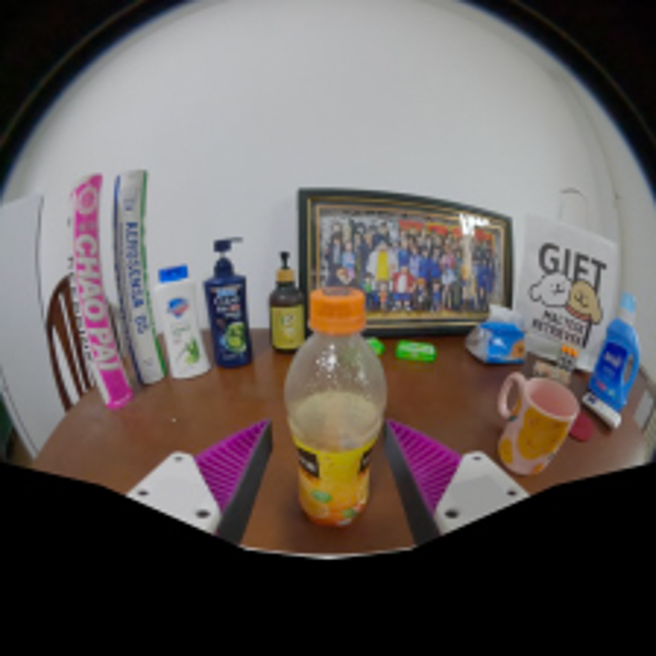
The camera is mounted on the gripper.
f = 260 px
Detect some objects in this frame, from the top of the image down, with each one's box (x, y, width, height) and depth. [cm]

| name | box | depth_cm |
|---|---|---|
| framed group photo | [299, 187, 213, 150] | 59.3 |
| dark blue pump bottle | [205, 237, 47, 132] | 42.0 |
| white lotion bottle | [155, 266, 56, 112] | 37.3 |
| orange juice bottle | [284, 287, 103, 240] | 13.5 |
| blue tissue pack | [466, 322, 58, 41] | 46.4 |
| green box | [395, 340, 41, 23] | 50.9 |

